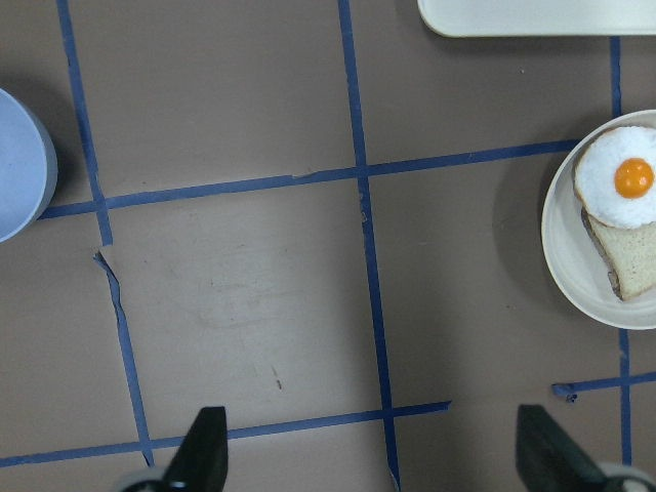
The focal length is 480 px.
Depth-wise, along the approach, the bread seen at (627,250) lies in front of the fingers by 11.1 in.
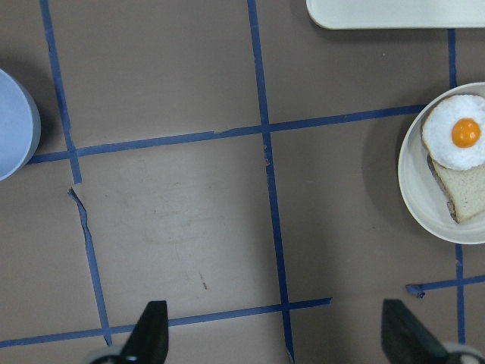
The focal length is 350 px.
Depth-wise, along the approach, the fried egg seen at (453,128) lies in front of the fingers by 10.6 in.
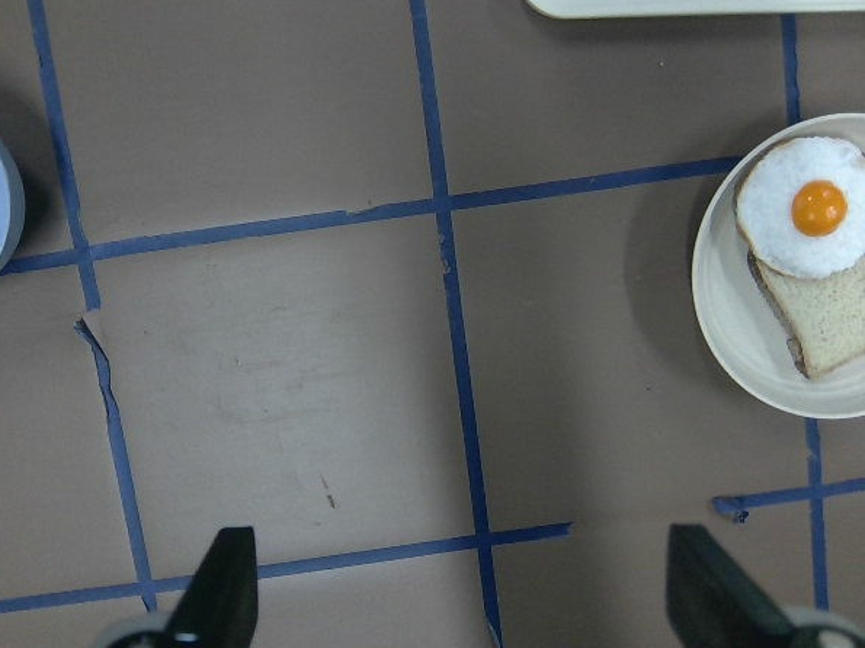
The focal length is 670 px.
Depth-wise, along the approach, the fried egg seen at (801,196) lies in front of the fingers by 11.0 in.
